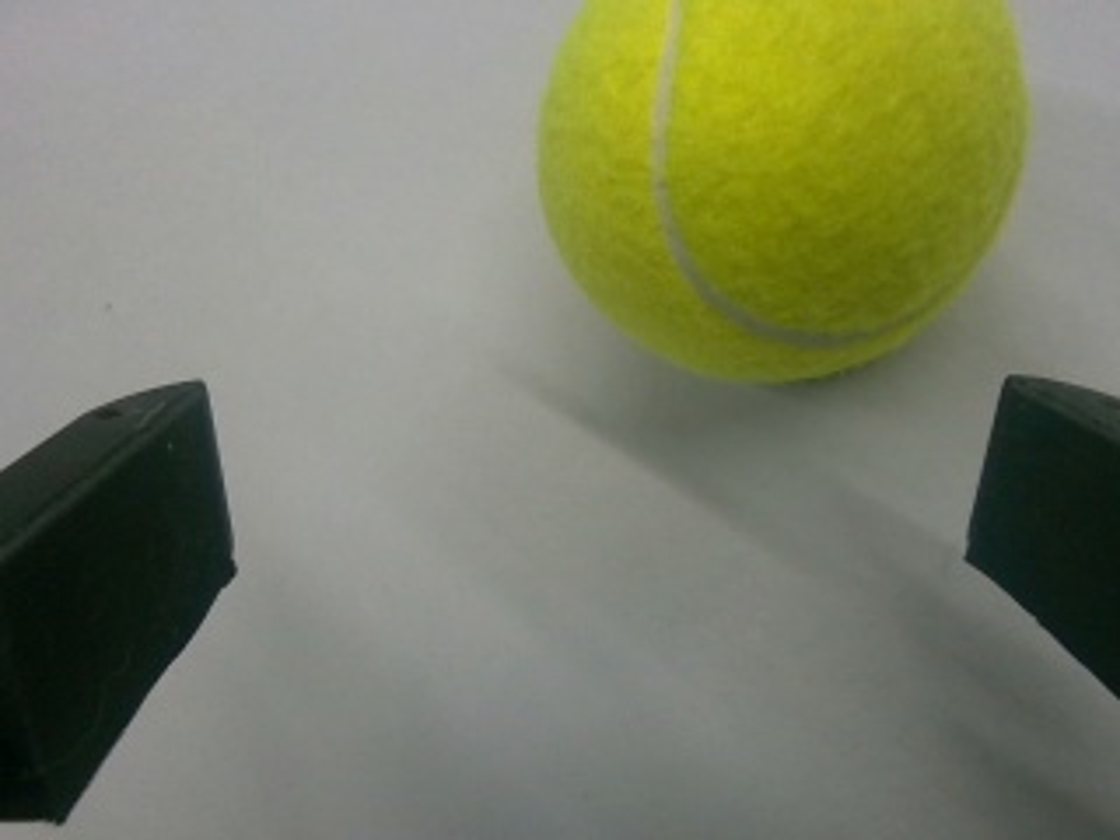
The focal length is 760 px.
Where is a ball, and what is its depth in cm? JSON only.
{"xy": [778, 173], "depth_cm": 8.1}
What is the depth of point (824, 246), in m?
0.085
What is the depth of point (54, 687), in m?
0.061
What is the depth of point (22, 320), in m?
0.190
